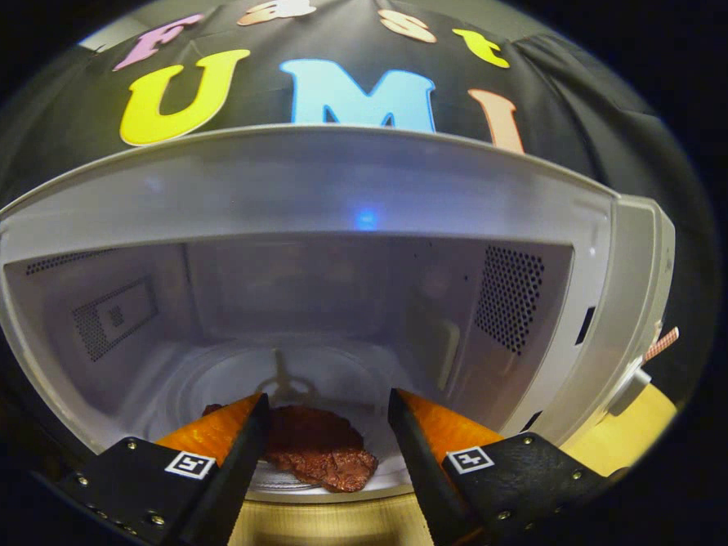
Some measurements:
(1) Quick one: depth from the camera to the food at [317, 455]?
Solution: 4.5 inches
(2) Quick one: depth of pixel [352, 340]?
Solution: 10.4 inches
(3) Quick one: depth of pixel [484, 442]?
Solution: 3.0 inches
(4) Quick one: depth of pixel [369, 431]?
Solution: 6.0 inches
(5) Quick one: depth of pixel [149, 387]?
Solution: 5.8 inches
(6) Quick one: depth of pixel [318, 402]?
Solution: 7.1 inches
